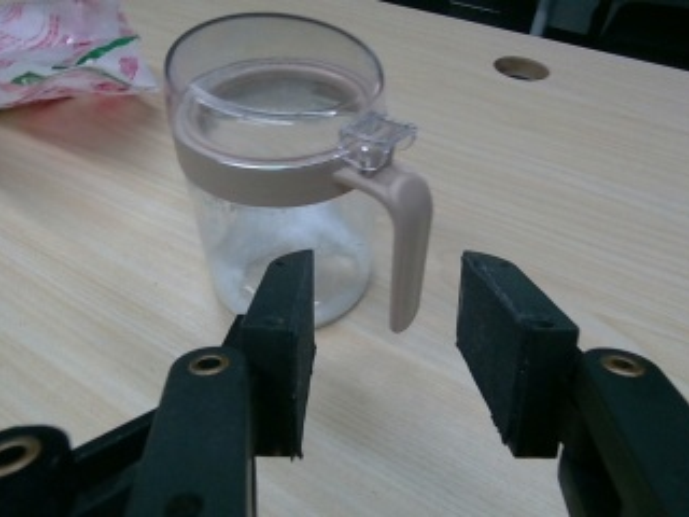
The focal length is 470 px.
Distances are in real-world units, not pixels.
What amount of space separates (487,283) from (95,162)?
29.1 centimetres

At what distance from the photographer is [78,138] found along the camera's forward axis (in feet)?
1.047

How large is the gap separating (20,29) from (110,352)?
0.881ft

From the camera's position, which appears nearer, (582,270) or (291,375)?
(291,375)

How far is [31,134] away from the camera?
32.0cm

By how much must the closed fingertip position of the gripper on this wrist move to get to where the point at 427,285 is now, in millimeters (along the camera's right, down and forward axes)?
(32, 7, 125)

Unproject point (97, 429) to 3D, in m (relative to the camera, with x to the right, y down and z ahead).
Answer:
(-0.096, 0.067, 0.182)

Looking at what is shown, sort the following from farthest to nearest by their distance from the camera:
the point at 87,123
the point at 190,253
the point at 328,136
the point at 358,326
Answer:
the point at 87,123 → the point at 190,253 → the point at 358,326 → the point at 328,136

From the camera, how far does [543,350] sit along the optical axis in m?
0.072

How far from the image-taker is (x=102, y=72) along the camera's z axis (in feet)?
0.897

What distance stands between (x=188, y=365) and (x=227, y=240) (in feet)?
0.401

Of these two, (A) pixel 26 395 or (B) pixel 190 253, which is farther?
(B) pixel 190 253

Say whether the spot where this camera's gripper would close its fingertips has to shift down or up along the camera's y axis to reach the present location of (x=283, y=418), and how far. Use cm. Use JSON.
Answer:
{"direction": "down", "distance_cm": 1.9}

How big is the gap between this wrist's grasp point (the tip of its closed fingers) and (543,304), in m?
0.041

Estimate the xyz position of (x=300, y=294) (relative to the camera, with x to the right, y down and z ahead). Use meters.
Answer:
(-0.008, 0.006, 0.082)

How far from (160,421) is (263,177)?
0.110 metres

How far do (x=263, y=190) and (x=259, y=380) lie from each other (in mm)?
99

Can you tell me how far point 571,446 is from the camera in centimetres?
7.2

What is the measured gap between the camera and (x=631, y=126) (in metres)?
0.357

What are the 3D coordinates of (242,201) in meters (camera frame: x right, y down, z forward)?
(-0.036, -0.020, 0.165)

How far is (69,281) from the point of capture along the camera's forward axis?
23.3 centimetres

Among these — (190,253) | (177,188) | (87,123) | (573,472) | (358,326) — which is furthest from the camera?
(87,123)

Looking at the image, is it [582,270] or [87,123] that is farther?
[87,123]

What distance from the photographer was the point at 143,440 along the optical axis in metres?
0.065

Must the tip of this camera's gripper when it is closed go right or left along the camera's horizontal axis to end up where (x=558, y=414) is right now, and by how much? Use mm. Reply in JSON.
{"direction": "right", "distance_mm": 25}

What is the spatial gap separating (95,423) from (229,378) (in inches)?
5.99

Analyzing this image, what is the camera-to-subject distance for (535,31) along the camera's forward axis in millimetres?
1512
